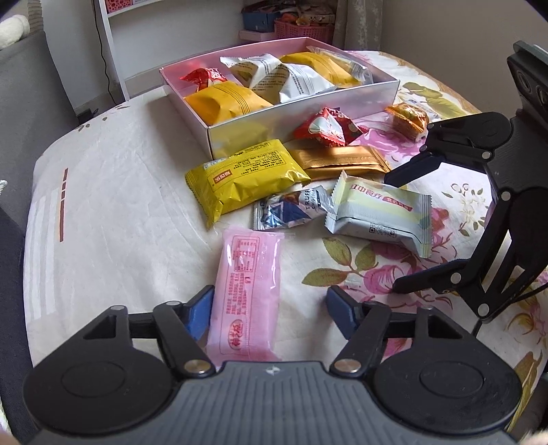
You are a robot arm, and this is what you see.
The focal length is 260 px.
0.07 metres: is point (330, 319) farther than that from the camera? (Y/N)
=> Y
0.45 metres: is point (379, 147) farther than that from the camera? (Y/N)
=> N
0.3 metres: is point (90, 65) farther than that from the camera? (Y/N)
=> Y
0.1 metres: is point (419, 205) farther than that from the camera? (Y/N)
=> Y
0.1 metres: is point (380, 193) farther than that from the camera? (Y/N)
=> Y
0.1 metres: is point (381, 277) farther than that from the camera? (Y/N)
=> Y
